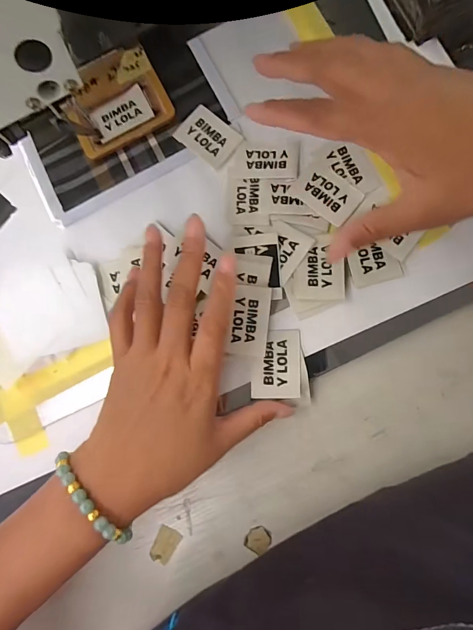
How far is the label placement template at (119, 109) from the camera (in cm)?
30.0
